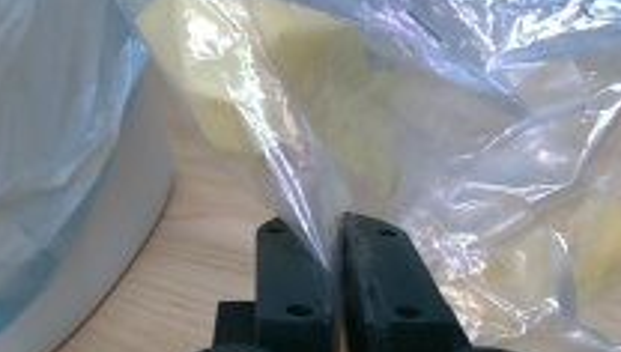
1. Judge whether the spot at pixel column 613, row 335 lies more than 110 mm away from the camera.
Yes
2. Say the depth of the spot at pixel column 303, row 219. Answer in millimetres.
About 105 mm.
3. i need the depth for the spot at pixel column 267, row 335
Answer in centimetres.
It's about 7.8 cm away.
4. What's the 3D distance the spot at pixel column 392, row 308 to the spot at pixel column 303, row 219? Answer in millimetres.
It comes to 29 mm.
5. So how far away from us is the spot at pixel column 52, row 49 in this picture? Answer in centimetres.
20.3 cm, roughly.
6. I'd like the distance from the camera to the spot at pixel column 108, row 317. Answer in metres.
It's 0.284 m away.
